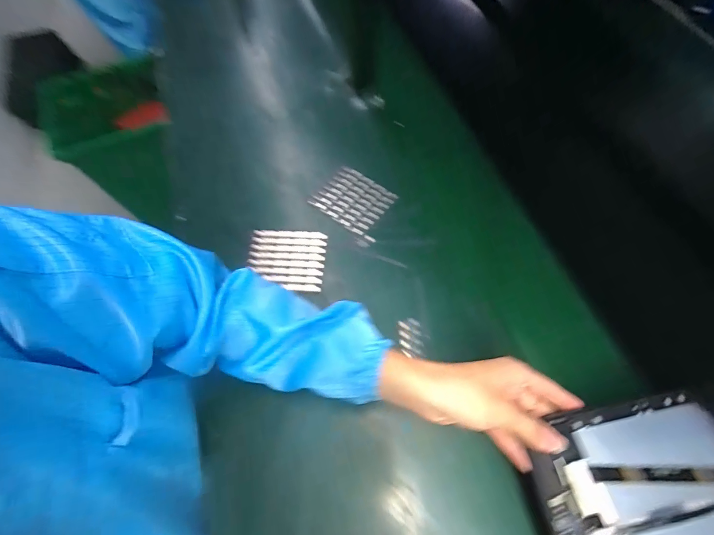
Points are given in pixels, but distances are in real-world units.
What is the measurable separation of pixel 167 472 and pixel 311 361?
6.24 inches

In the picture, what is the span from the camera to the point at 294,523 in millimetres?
430

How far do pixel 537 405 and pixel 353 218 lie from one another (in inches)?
13.15

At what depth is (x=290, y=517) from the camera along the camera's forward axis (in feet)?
1.42

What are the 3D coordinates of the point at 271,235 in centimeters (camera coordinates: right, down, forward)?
(-12.8, -4.7, 51.7)

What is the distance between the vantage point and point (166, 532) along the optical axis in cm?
29.8

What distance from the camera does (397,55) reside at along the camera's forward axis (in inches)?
41.84

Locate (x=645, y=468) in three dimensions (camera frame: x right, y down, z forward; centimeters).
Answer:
(25.6, 17.8, 30.8)

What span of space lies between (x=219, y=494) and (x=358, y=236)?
377 mm

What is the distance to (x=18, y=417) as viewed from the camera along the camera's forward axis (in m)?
0.19

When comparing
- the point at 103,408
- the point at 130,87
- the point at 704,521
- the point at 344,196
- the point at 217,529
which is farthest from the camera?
the point at 130,87

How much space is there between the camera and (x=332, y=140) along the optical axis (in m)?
0.69

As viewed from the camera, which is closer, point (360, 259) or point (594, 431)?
point (594, 431)

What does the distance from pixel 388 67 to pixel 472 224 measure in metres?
0.76

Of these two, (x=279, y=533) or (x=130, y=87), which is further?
(x=130, y=87)

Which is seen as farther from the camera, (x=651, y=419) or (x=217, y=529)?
(x=217, y=529)

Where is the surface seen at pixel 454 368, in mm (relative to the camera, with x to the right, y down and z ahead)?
(89, 92, 317)

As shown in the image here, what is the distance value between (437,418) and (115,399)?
0.26 metres

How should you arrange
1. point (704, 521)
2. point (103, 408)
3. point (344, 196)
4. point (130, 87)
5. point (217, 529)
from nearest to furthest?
1. point (103, 408)
2. point (704, 521)
3. point (217, 529)
4. point (344, 196)
5. point (130, 87)

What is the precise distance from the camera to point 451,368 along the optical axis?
0.32 metres

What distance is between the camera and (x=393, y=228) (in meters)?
0.51

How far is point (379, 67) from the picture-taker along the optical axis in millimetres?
1072

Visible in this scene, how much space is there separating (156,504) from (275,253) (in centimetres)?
31.0
